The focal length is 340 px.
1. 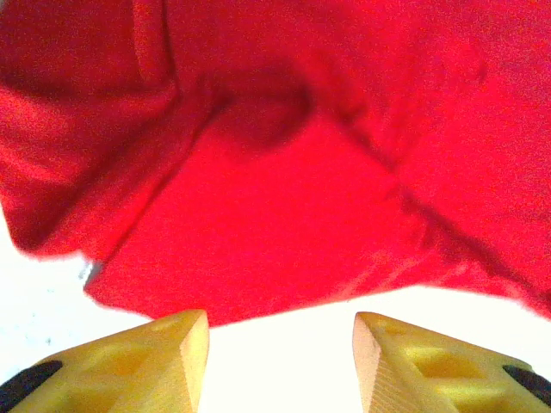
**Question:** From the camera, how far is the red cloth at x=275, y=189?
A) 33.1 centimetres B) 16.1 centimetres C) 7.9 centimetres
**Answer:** B

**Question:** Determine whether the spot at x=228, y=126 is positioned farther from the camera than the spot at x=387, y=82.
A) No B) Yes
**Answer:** A

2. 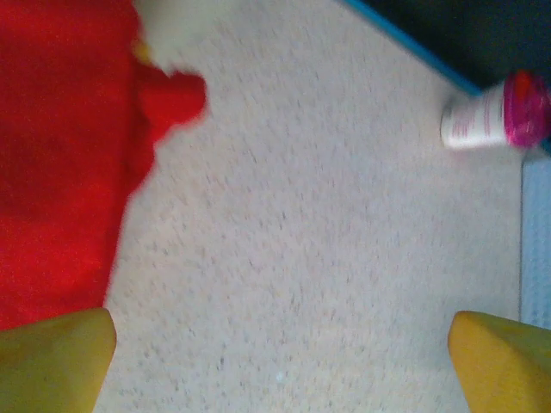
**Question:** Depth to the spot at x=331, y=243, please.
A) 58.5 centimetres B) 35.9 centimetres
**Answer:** B

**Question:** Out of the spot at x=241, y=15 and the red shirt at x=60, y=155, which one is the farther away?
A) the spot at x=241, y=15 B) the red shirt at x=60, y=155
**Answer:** A

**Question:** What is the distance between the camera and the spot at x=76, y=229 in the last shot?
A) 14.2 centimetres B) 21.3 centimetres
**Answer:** A

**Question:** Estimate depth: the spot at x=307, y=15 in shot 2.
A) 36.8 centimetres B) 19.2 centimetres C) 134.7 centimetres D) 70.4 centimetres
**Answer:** A

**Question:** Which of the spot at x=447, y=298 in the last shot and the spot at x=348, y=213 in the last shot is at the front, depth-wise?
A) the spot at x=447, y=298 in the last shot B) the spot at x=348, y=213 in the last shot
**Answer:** B

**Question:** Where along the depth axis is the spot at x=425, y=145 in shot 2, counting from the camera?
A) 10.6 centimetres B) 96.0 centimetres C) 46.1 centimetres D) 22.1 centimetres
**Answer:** C

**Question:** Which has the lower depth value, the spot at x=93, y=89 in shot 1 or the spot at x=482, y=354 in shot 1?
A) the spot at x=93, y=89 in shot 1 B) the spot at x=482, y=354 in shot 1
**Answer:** B

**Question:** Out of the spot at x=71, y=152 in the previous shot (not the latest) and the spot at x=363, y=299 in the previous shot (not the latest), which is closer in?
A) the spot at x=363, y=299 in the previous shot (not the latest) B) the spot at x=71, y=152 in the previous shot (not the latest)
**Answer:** B

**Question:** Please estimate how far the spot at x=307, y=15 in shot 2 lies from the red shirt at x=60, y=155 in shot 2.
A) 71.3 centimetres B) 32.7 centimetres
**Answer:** B

